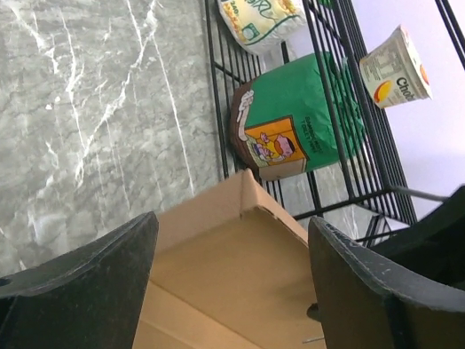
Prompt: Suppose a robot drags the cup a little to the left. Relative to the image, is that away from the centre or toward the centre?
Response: toward the centre

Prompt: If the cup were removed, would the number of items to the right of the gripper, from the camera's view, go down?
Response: yes

